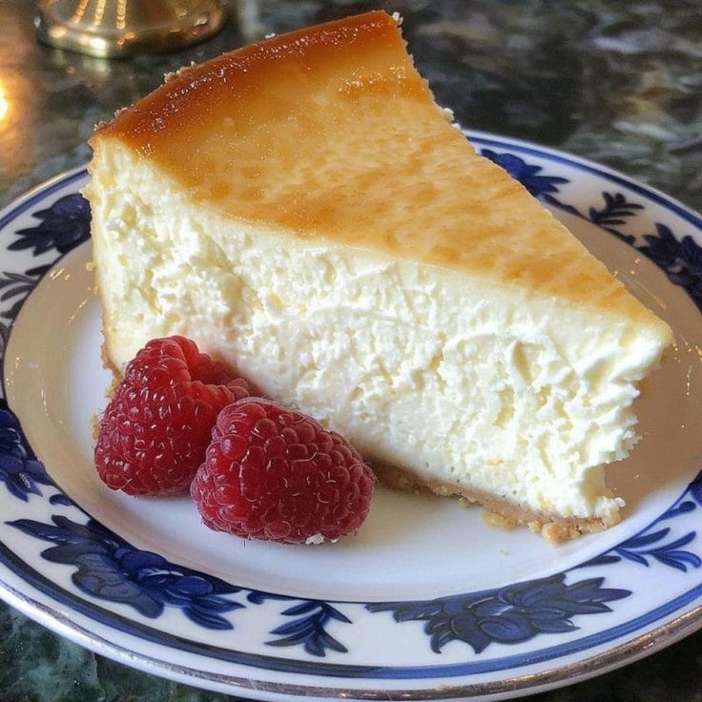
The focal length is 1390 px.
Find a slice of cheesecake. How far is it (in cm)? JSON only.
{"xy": [373, 274], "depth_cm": 23.0}
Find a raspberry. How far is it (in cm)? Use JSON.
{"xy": [279, 476], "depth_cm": 21.7}
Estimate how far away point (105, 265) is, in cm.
25.9
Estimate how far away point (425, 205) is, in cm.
23.7
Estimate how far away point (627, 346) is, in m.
0.22
